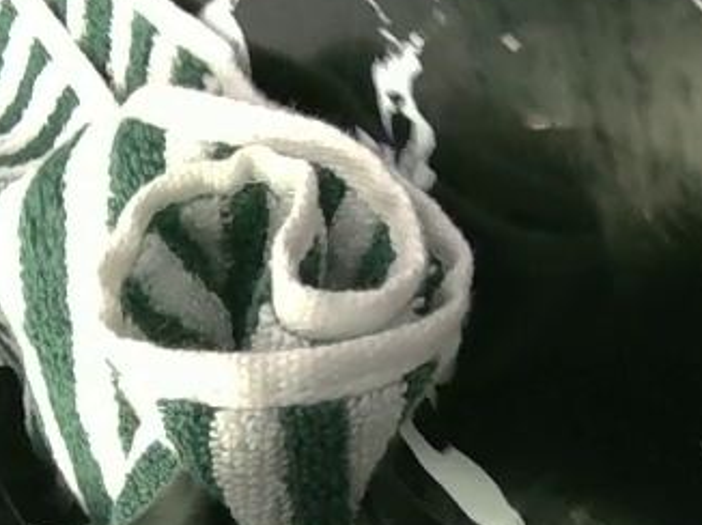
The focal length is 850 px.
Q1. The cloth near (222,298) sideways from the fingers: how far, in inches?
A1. left: 0.3

